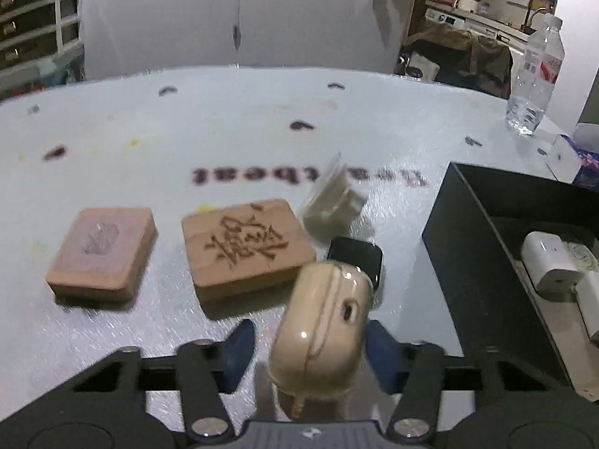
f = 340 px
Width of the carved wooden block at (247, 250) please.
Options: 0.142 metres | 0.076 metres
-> 0.076 metres
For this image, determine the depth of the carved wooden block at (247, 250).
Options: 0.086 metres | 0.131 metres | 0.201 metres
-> 0.201 metres
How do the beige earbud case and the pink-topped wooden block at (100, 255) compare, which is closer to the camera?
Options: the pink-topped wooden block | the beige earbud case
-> the beige earbud case
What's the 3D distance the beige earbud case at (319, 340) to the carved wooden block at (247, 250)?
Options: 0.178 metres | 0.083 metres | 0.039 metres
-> 0.083 metres
